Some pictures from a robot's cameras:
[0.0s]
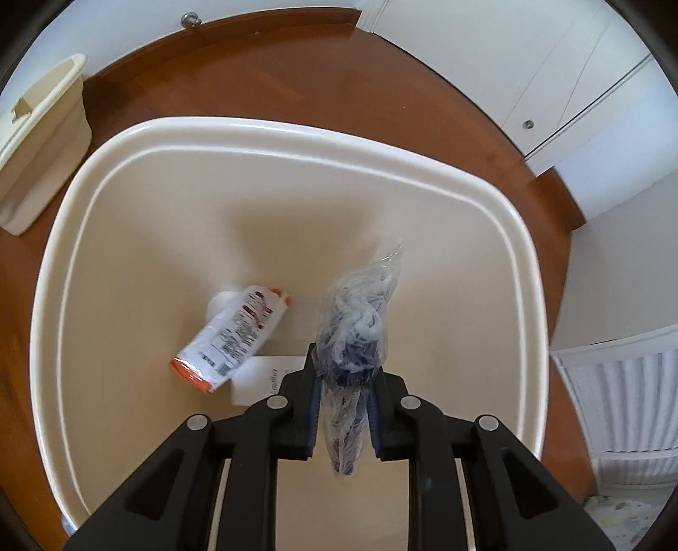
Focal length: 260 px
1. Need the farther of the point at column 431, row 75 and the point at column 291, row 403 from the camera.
The point at column 431, row 75, by depth.
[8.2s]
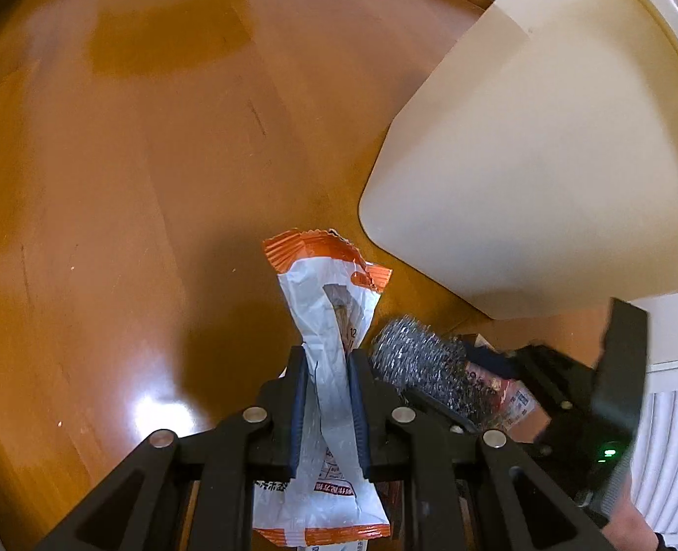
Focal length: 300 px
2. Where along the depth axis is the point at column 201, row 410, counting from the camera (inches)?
Depth: 7.5 inches.
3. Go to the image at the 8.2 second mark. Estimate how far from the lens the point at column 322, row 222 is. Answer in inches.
10.4 inches from the camera.
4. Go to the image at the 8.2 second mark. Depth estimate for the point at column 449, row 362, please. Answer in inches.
Roughly 9.5 inches.
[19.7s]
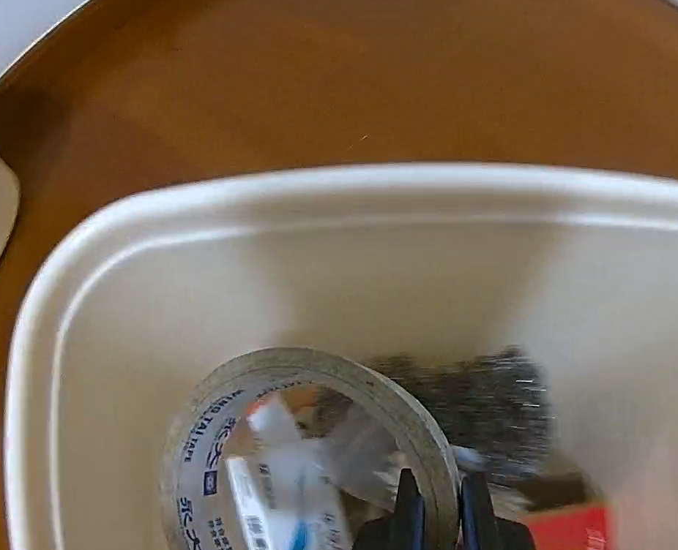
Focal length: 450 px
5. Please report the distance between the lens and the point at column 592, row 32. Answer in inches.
Roughly 20.8 inches.
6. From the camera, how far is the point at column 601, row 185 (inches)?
About 4.5 inches.
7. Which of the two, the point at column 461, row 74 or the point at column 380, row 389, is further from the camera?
The point at column 461, row 74 is the more distant one.
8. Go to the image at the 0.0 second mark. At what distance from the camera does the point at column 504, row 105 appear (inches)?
I'd estimate 25.1 inches.
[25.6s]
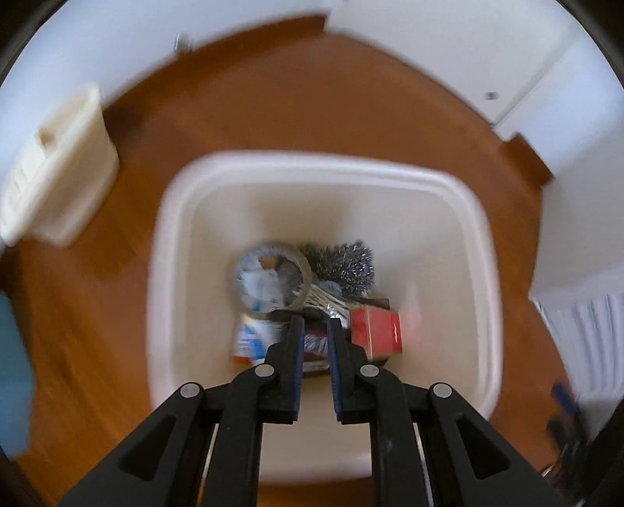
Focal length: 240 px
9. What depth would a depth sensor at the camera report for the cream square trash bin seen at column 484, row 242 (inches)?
About 5.5 inches from the camera.
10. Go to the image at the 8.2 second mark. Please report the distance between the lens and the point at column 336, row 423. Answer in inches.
I'd say 4.1 inches.
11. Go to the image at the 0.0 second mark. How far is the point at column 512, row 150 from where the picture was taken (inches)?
It's about 28.3 inches away.
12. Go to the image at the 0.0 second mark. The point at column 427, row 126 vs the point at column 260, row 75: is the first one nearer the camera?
no
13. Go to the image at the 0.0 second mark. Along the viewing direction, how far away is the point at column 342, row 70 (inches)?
Maybe 22.4 inches.
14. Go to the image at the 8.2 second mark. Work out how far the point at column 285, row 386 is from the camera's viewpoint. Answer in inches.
3.5 inches or so.
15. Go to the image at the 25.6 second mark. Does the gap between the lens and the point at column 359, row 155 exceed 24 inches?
no
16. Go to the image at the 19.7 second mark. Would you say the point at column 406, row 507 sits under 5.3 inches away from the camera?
yes
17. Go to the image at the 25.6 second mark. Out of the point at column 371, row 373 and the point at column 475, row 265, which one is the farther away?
I'd go with the point at column 475, row 265.
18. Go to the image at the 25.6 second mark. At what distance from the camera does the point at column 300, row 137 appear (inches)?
About 18.2 inches.
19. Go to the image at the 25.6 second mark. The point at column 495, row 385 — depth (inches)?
I'd estimate 4.4 inches.
